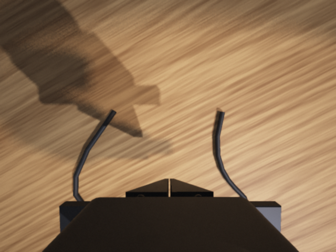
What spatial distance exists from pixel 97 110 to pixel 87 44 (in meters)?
0.082

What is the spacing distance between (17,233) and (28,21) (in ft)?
0.923

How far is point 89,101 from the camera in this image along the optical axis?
0.176 meters

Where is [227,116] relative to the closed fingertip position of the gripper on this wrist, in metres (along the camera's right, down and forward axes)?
(0.073, -0.066, 0.038)

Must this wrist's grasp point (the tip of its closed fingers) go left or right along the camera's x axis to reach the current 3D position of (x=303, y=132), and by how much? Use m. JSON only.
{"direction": "right", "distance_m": 0.168}

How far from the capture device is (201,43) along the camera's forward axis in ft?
0.552

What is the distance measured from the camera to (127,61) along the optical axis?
172 millimetres

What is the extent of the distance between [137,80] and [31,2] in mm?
160

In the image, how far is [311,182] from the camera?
177 mm

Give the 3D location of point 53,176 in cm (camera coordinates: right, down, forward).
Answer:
(-15.3, 6.7, 18.4)

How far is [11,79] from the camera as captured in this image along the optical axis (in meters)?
0.177

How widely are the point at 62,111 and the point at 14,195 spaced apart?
0.134 meters

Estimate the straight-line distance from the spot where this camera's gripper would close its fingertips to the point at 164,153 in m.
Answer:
0.047

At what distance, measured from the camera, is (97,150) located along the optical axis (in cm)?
18.0

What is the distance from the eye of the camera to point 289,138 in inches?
6.83

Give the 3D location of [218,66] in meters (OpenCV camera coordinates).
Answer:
(0.061, -0.073, 0.170)

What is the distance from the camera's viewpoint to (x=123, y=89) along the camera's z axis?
6.86 inches

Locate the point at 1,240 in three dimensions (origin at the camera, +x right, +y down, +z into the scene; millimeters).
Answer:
(-231, 159, 193)

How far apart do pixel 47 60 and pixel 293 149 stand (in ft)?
1.076

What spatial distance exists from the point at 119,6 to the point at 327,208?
1.197 ft

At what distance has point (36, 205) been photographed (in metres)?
0.188
